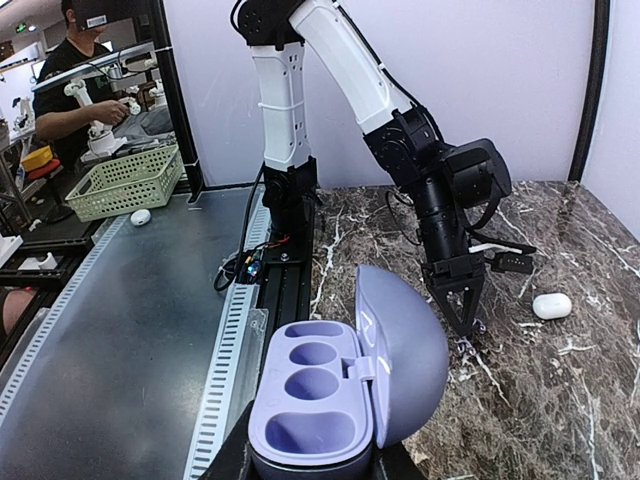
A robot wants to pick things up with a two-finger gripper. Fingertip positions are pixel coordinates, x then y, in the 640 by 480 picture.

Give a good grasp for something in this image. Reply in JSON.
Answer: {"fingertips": [[540, 293], [557, 329]]}

